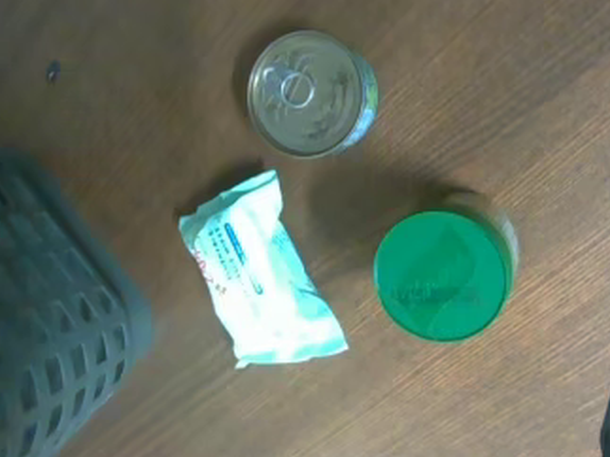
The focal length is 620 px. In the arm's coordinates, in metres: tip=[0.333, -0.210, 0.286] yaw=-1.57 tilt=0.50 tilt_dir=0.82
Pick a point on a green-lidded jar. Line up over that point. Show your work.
Green-lidded jar: at (446, 261)
Where the gripper would land: (468, 217)
Gap right in the picture ≈ -0.009 m
Gap up in the picture ≈ -0.021 m
Picture right, in the arm's axes = (cos(yaw), sin(yaw)) = (cos(-1.57), sin(-1.57)) = (0.001, -1.000)
Picture up, in the arm's axes = (-sin(yaw), cos(yaw)) = (1.000, 0.001)
Move = gap right × picture right + gap up × picture up = -0.009 × (0.001, -1.000) + (-0.021) × (1.000, 0.001) = (-0.021, 0.009) m
Target = tip + move = (0.333, -0.210) + (-0.021, 0.009) = (0.312, -0.201) m
Length of the move = √((-0.021)² + 0.009²) = 0.023 m
Lined up before moving (within 0.02 m)? 0.023 ≥ 0.02, so no
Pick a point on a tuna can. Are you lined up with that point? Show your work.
Tuna can: at (312, 84)
Where the gripper would land: (468, 217)
Gap right in the picture ≈ -0.098 m
Gap up in the picture ≈ 0.069 m
Picture right, in the arm's axes = (cos(yaw), sin(yaw)) = (cos(-1.57), sin(-1.57)) = (0.001, -1.000)
Picture up, in the arm's axes = (-sin(yaw), cos(yaw)) = (1.000, 0.001)
Move = gap right × picture right + gap up × picture up = -0.098 × (0.001, -1.000) + 0.069 × (1.000, 0.001) = (0.069, 0.098) m
Target = tip + move = (0.333, -0.210) + (0.069, 0.098) = (0.402, -0.112) m
Length of the move = √(0.069² + 0.098²) = 0.120 m
Lined up (within 0.02 m)? 0.120 ≥ 0.02, so no
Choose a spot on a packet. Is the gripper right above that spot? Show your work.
Packet: at (271, 308)
Where the gripper would land: (468, 217)
Gap right in the picture ≈ -0.122 m
Gap up in the picture ≈ -0.070 m
Picture right, in the arm's axes = (cos(yaw), sin(yaw)) = (cos(-1.57), sin(-1.57)) = (0.001, -1.000)
Picture up, in the arm's axes = (-sin(yaw), cos(yaw)) = (1.000, 0.001)
Move = gap right × picture right + gap up × picture up = -0.122 × (0.001, -1.000) + (-0.070) × (1.000, 0.001) = (-0.070, 0.122) m
Target = tip + move = (0.333, -0.210) + (-0.070, 0.122) = (0.263, -0.088) m
Length of the move = √((-0.070)² + 0.122²) = 0.141 m
Lined up (within 0.02 m)? 0.141 ≥ 0.02, so no
